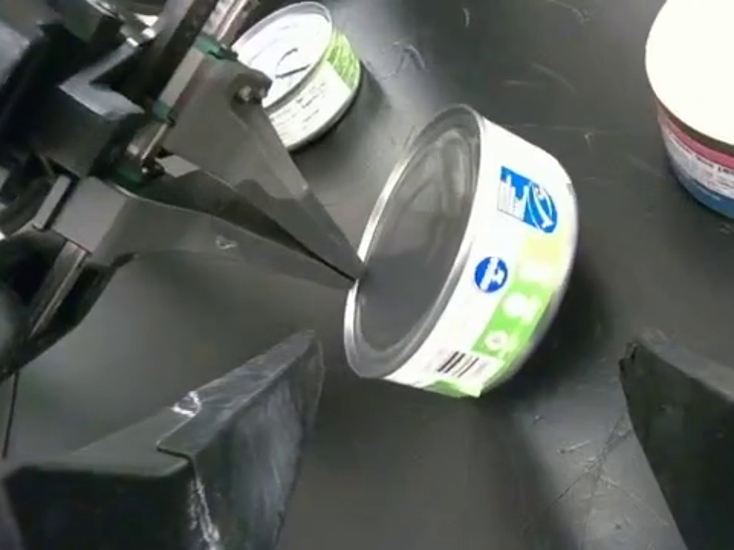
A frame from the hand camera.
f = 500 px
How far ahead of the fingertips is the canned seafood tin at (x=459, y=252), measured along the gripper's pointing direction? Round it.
approximately 2cm
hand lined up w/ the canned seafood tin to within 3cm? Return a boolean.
true
